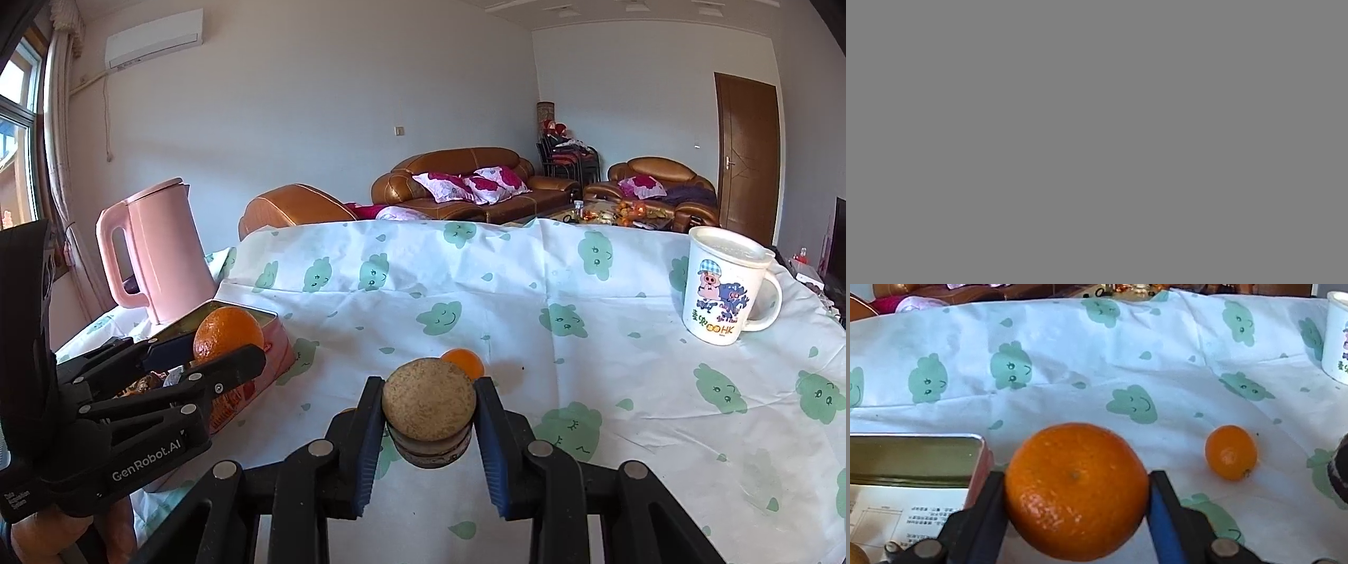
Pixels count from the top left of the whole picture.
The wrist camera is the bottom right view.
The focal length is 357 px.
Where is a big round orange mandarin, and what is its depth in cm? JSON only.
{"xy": [1077, 491], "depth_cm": 9.7}
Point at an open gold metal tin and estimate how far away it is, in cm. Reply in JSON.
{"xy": [895, 452], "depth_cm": 21.5}
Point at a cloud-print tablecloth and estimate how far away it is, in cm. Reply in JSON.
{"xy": [1146, 353], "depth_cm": 39.2}
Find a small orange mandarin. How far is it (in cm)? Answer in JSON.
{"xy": [1231, 453], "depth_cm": 21.9}
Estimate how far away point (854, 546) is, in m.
0.154
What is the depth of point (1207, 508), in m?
0.205
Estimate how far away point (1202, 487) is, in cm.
22.2
